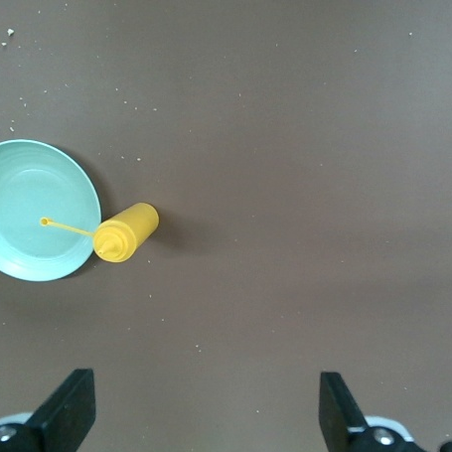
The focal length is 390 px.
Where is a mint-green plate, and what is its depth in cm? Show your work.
Pixel: (22, 181)
Endpoints: (29, 140), (29, 279)
Size in the image = 279 − 140 = 139 px
Real size ≈ 19.7 cm
Distance from the camera = focal length × real size ÷ size in the image = 390 × 19.7 ÷ 139 = 55.3 cm
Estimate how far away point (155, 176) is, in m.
0.540
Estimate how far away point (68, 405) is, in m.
0.126
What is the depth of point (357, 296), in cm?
57.6
